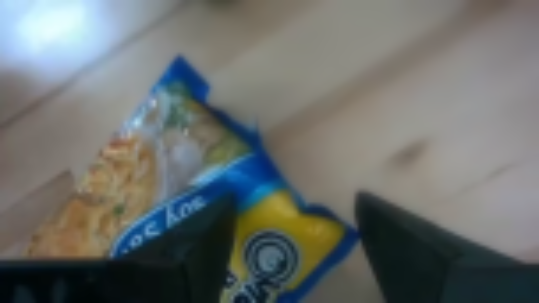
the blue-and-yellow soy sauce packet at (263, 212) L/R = left
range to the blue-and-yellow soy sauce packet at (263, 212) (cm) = 10
